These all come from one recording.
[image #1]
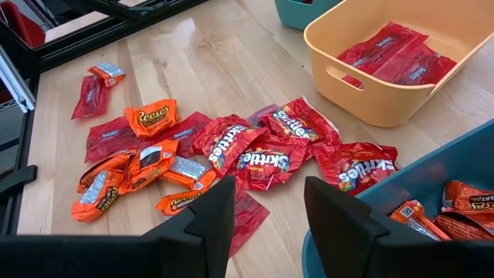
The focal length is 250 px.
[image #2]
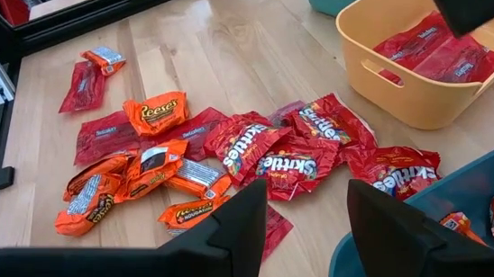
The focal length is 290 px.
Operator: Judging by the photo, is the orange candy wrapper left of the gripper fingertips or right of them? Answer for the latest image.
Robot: left
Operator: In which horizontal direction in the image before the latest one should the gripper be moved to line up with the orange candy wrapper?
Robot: left
